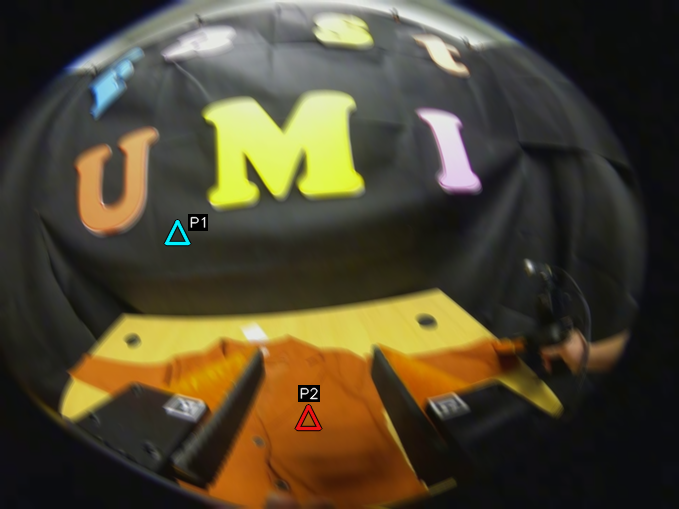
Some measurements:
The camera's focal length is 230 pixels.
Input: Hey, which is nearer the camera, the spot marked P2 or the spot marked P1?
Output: spot marked P2
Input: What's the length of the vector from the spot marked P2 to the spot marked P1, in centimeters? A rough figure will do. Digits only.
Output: 52
